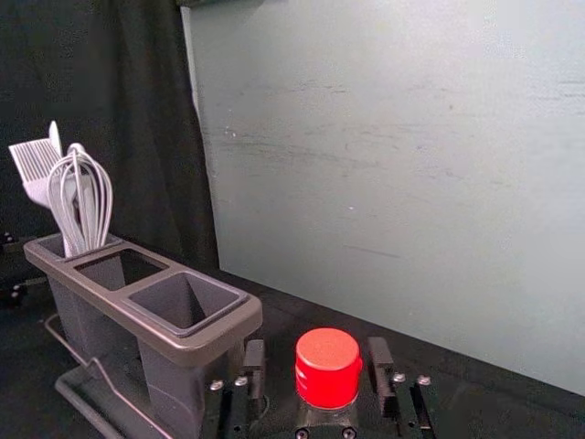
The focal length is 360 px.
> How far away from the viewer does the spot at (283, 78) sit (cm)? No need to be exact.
76 centimeters
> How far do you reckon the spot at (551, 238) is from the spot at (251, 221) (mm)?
643 millimeters
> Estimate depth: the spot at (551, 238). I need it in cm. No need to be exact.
58 centimeters
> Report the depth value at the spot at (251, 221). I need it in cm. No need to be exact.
95 centimeters
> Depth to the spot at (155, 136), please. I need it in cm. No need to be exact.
89 centimeters
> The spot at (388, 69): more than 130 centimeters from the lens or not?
Nope
